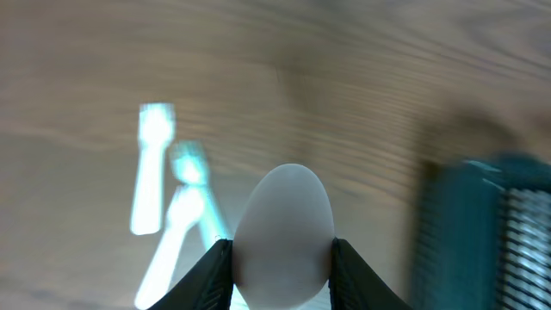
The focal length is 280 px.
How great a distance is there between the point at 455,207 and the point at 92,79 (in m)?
0.494

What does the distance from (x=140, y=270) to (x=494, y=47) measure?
1.768 ft

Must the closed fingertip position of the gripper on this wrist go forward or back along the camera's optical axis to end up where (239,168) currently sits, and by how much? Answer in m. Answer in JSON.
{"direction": "forward", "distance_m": 0.260}

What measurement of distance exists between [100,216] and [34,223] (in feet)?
0.272

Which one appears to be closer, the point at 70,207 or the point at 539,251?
the point at 539,251

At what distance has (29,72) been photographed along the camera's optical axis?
0.358 m

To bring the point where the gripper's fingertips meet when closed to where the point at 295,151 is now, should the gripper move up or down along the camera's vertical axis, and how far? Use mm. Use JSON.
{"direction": "up", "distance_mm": 40}

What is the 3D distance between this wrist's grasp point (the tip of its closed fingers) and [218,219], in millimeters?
270

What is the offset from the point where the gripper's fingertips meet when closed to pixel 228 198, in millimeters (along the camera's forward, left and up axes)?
(258, 61, -20)

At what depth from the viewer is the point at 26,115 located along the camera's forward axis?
355 mm

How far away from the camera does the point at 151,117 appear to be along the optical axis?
1.167 feet

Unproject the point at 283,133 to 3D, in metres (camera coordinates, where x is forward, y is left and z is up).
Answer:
(0.357, -0.008, 0.028)

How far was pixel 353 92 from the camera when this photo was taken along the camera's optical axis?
36.0cm

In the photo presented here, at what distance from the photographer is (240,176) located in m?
0.354

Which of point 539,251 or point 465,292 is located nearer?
point 539,251

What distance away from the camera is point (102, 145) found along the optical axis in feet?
1.163

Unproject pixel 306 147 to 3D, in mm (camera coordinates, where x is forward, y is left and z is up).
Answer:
(356, -36, 11)

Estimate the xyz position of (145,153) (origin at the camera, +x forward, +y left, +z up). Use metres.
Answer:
(0.354, 0.167, 0.003)

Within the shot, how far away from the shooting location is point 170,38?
362mm

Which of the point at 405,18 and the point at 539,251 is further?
the point at 405,18

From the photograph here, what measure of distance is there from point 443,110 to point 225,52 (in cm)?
29.3

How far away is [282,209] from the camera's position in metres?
0.092

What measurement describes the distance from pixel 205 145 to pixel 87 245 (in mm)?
194

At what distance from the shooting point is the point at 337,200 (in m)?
0.354

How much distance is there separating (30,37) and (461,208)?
598mm
